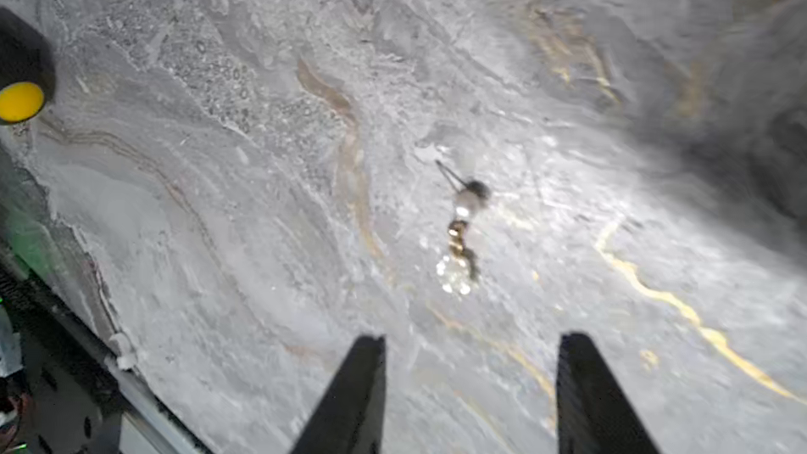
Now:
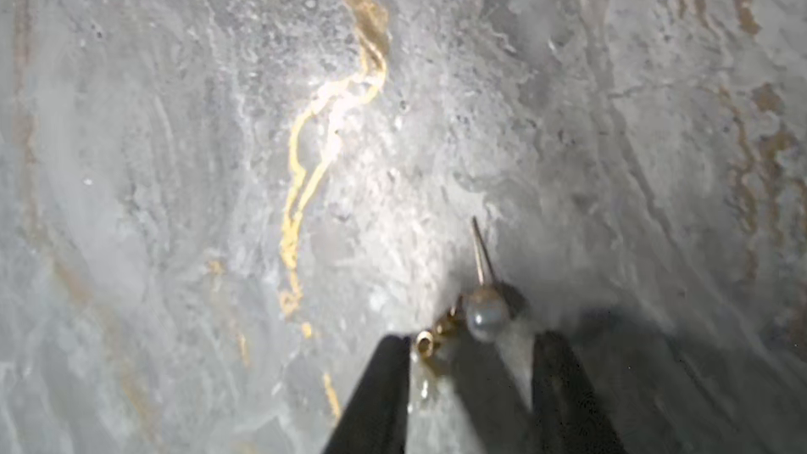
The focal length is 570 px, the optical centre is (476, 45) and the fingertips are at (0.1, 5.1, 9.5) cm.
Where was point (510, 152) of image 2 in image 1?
[430, 111]
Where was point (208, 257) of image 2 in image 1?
[343, 283]
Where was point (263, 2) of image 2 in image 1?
[288, 128]
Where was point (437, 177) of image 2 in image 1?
[409, 152]
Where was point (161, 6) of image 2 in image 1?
[250, 169]
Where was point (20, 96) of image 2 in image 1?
[222, 268]
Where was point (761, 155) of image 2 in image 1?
[533, 14]
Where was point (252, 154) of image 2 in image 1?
[328, 211]
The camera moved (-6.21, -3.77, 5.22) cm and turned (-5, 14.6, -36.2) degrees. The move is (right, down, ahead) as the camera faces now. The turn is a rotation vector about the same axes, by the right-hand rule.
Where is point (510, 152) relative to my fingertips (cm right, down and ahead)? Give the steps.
Match in image 1: (430, 111)
Lens distortion: small
With the camera's turn undone = (430, 111) rotated by (5, -14.6, 36.2) degrees = (271, -22)
Parallax in x = 271 - 510 = -239 px
Pixels from centre = 271 - 476 = -205 px
Depth = (focal length · move right - pixels from centre · move ahead) / parallax = (570 · (-6.21) - (-205) · 5.22) / (-239) = (-3539.7 - (-1070.1)) / (-239) = -2469.6 / (-239) = 10.3 cm
Right of the camera = (x - centre x) · depth / focal length = (510 - 476) · 10.3 / 570 = 0.6 cm
Down from the camera = (y - centre y) · depth / focal length = (152 - 45) · 10.3 / 570 = 1.9 cm
From the fingertips = (right, down, depth) - fingertips = (0.6, 1.9, 10.3) - (0.1, 5.1, 9.5) = (0.5, -3.2, 0.8) cm
Between the fingers? no
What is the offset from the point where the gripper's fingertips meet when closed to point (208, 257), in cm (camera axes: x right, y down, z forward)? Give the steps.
Match in image 1: (343, 283)
Lens distortion: small
With the camera's turn undone = (343, 283) rotated by (5, -14.6, 36.2) degrees = (74, 73)
Parallax in y = 73 - 257 = -184 px
Pixels from centre = 73 - 45 = 28 px
Depth = (focal length · move down - pixels from centre · move ahead) / parallax = (570 · (-3.77) - 28 · 5.22) / (-184) = (-2148.9 - 146.16) / (-184) = -2295.06 / (-184) = 12.5 cm
Right of the camera ≈ -5.9 cm
Down from the camera ≈ 4.4 cm
From the fingertips = (right, down, depth) - fingertips = (-5.9, 4.4, 12.5) - (0.1, 5.1, 9.5) = (-6.0, -0.7, 3.0) cm
Between the fingers? no
